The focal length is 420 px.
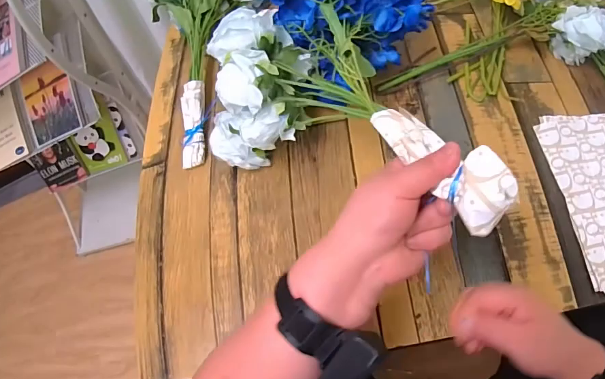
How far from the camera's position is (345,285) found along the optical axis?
327mm

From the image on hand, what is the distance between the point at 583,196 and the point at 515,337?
0.953 feet

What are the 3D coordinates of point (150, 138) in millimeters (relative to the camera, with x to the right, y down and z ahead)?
(-254, -90, 662)

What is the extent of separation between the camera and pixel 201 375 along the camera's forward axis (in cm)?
35.4

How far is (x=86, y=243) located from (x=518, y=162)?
1.47 meters

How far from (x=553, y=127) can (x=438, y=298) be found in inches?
12.25

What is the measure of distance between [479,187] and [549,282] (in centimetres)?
25.9

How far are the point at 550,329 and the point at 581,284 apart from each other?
0.19 m

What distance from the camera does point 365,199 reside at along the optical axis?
0.33 m

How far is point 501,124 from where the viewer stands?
55.4cm

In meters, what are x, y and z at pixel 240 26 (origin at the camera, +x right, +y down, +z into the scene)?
(-0.086, -0.199, 0.488)

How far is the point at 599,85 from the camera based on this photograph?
560 millimetres

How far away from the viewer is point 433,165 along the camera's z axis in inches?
12.46

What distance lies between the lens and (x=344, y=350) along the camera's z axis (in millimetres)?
314

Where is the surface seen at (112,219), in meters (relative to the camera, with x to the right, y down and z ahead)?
(-0.734, 0.076, 1.482)

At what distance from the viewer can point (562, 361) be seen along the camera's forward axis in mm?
287

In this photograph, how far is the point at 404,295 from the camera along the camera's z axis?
1.547 ft

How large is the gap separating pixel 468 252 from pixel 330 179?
20.6cm
